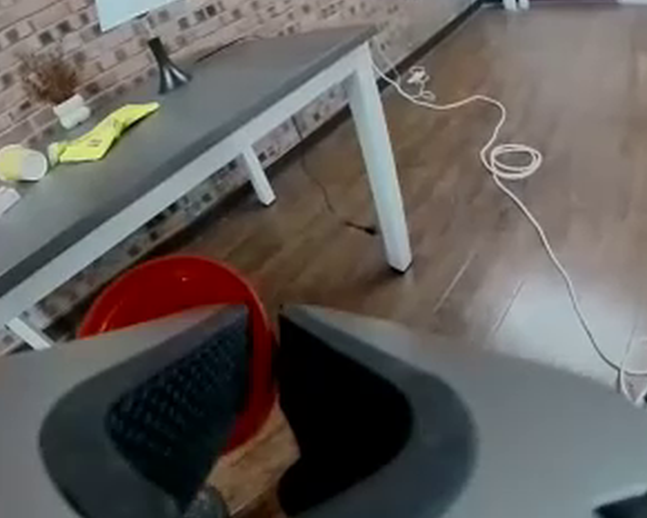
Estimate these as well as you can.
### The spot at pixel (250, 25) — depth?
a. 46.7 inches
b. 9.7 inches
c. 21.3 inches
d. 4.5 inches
a

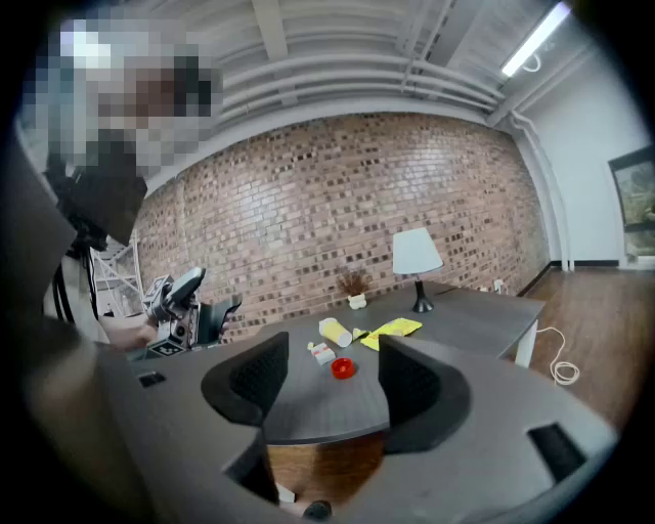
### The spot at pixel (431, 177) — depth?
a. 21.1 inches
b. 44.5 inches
b

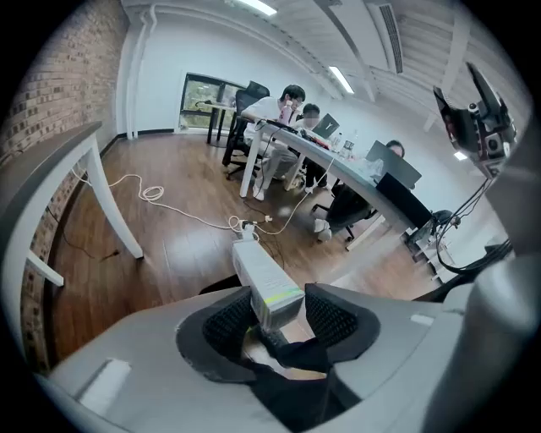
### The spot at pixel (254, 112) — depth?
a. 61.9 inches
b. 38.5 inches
b

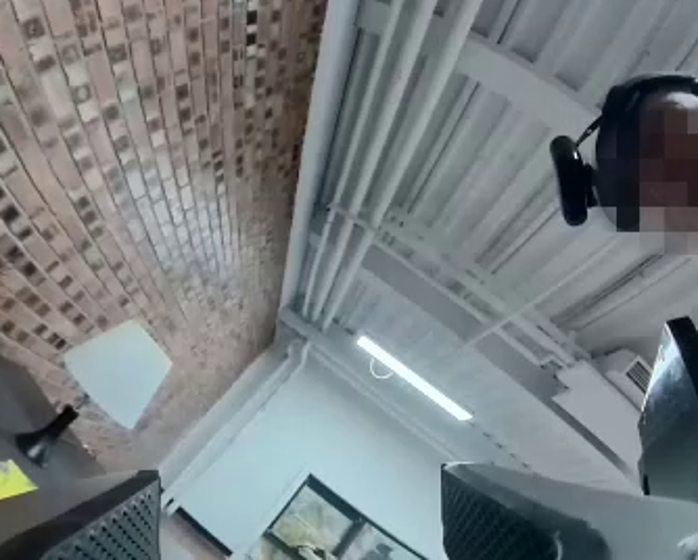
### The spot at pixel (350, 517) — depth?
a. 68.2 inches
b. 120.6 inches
b

